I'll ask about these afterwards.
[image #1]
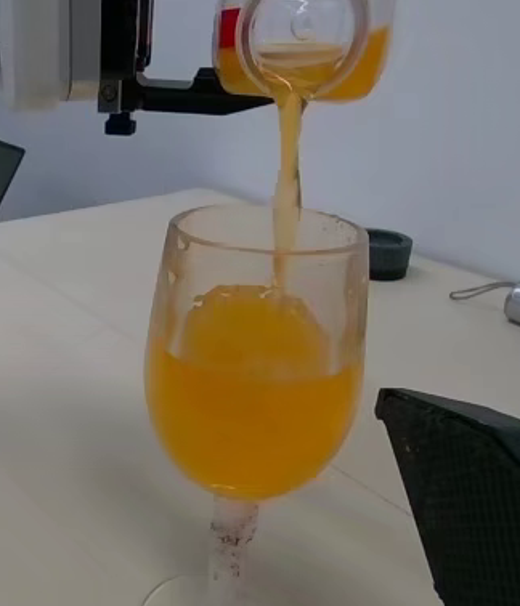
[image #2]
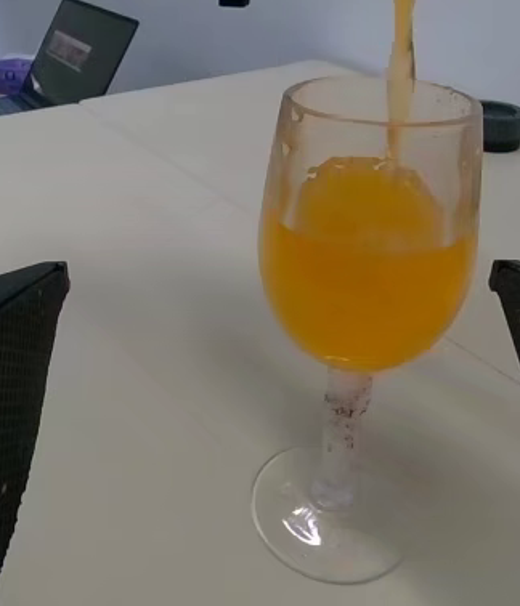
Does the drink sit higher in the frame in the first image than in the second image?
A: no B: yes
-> A
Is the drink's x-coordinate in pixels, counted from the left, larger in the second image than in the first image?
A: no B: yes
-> B
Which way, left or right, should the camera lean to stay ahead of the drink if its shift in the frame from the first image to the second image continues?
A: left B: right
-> B
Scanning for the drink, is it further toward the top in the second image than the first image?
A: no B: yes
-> B
